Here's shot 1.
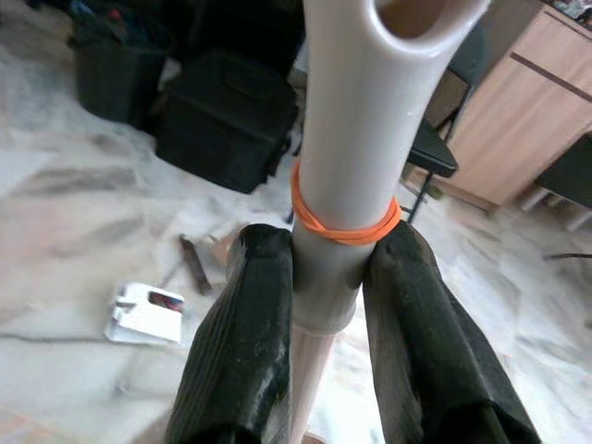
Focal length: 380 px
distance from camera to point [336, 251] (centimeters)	8.2
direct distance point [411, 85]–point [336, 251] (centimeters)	3.7
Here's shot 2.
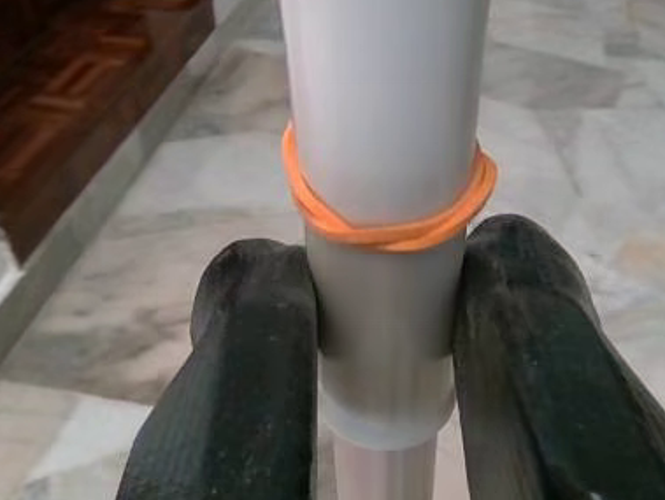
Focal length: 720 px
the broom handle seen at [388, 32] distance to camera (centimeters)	6.3
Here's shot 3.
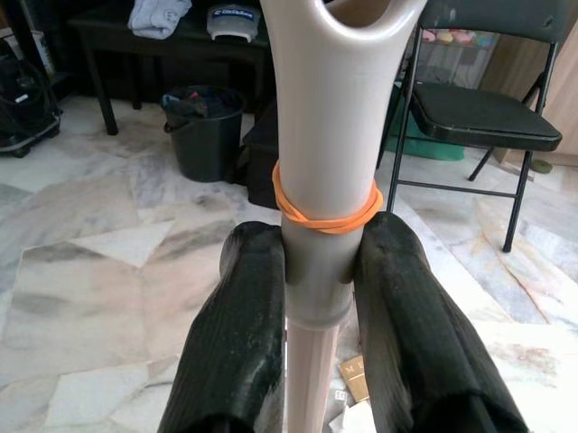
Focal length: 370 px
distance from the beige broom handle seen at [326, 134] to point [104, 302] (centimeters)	99.8
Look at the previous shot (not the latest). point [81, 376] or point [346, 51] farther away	point [81, 376]
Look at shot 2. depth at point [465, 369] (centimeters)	8.8
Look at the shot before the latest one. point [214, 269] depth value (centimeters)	9.1
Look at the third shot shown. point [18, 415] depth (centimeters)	72.3
